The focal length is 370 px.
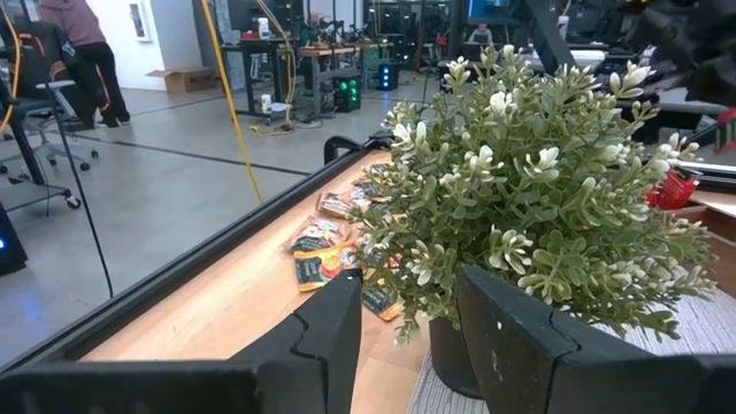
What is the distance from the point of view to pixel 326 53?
13.009 ft

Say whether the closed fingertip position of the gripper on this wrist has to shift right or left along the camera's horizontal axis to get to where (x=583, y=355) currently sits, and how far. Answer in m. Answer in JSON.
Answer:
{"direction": "right", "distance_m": 0.022}

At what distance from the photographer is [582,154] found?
0.554 ft

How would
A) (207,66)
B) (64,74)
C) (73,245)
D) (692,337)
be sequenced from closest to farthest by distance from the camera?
(692,337) → (73,245) → (64,74) → (207,66)

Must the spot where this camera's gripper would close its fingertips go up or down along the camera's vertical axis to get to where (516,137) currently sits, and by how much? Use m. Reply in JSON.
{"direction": "up", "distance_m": 0.053}

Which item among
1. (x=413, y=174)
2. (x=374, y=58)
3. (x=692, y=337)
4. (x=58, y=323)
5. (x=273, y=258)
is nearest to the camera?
(x=413, y=174)

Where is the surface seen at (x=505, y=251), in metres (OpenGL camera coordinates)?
(0.058, -0.017, -0.161)

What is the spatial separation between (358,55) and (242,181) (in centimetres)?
292.9

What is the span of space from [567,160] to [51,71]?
165.88 inches

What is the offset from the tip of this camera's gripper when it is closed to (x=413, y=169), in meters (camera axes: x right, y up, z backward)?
(0.010, 0.039, -0.071)

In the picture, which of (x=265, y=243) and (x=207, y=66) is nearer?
(x=265, y=243)

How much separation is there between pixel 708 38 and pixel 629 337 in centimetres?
37.6

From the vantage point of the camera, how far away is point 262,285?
0.387 m

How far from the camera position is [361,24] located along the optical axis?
191.51 inches

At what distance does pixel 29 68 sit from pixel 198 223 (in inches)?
89.09

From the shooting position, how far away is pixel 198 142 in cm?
357.7

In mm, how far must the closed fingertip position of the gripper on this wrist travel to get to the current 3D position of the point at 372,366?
215

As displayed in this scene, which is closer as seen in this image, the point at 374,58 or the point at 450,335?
the point at 450,335

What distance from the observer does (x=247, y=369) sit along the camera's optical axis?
0.034 meters

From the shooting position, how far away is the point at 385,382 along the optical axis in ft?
0.932

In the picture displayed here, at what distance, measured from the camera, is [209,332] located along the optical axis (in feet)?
1.091

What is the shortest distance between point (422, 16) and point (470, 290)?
5473 mm

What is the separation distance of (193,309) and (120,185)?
2883 mm

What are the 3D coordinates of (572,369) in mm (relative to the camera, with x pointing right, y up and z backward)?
(29, -23, -53)

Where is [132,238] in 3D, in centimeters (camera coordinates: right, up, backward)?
(-132.1, -15.2, -204.6)

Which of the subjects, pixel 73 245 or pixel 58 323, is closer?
pixel 58 323

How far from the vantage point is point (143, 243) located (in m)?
1.997
